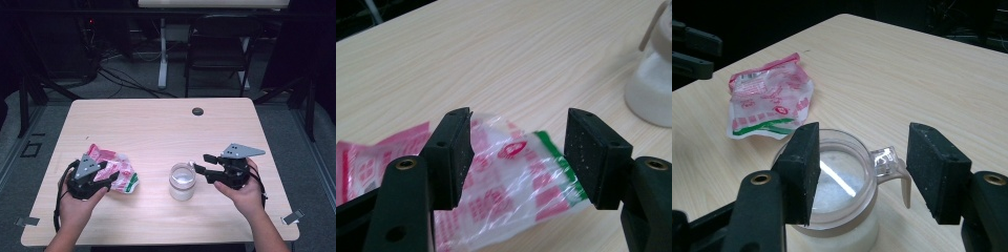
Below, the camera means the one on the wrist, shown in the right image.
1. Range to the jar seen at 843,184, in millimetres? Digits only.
178
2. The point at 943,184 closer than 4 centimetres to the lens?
no
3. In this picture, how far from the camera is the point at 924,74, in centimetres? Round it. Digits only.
41
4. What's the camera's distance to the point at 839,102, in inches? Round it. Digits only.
15
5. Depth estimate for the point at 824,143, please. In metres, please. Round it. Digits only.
0.20
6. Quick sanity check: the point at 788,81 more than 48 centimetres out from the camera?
no
